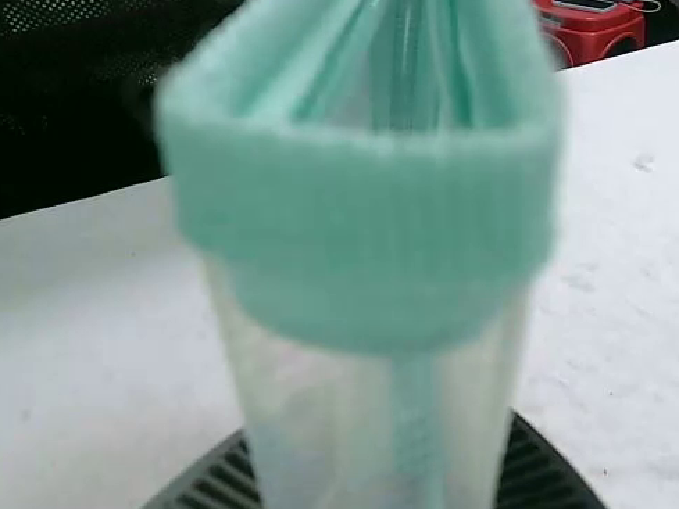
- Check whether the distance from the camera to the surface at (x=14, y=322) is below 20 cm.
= Nope.
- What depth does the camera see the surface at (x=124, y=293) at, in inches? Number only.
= 14.4
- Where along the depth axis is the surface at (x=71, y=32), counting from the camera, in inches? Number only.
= 18.1
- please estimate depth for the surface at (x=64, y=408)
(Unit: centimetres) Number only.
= 30.7
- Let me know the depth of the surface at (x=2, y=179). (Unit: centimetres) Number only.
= 55.3
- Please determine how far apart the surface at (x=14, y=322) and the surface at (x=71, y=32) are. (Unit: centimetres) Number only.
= 21.8
